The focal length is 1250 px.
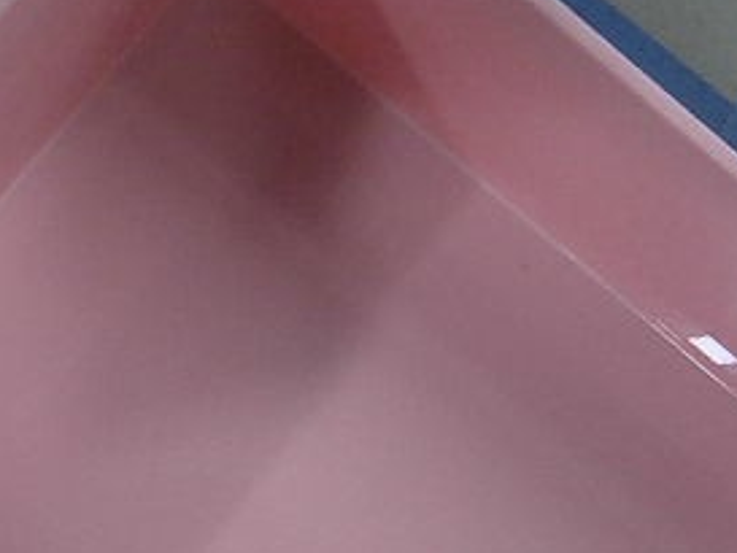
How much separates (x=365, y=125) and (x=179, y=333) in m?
0.07

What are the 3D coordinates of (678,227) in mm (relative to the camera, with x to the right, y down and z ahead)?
(71, -11, 291)

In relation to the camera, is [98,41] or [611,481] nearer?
[98,41]

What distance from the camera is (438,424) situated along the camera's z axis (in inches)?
13.31

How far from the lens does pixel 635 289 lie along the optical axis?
0.34 metres

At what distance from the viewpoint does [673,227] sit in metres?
0.29

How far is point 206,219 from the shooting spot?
33.0cm

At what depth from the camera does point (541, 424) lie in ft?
1.12

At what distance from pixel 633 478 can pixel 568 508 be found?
0.065 ft

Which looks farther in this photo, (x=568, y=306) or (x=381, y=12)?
(x=568, y=306)

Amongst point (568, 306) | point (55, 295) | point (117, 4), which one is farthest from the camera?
point (568, 306)

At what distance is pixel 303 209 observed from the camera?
0.33 meters

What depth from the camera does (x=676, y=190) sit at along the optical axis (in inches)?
10.81

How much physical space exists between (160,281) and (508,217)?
9.6 centimetres

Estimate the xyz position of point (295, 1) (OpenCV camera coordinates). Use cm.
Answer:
(-1.9, -7.3, 32.8)

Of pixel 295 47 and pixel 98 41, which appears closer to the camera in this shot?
pixel 98 41

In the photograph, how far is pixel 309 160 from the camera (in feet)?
1.10

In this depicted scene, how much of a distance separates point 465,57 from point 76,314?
0.12m

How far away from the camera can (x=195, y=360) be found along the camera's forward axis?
32.8cm

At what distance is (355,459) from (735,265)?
11.0 centimetres

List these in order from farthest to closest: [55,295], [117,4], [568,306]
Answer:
1. [568,306]
2. [55,295]
3. [117,4]

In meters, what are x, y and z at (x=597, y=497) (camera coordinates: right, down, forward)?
(0.062, 0.060, 0.345)

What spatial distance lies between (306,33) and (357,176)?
0.134 feet
